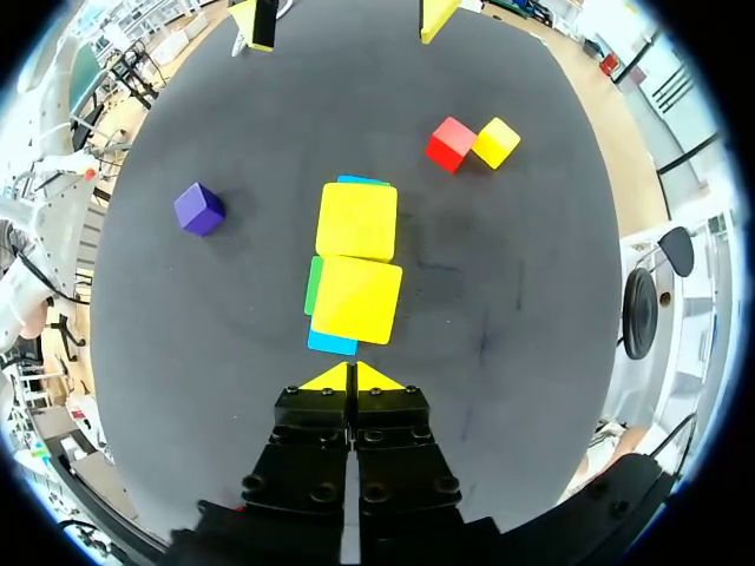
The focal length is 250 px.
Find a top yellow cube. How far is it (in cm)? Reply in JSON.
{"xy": [358, 211], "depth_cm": 9.4}
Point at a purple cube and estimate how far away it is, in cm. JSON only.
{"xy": [201, 211], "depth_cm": 16.0}
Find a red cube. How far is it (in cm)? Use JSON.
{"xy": [452, 140], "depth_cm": 16.5}
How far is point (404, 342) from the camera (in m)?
0.175
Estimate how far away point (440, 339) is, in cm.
17.5
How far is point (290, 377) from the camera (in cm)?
17.3
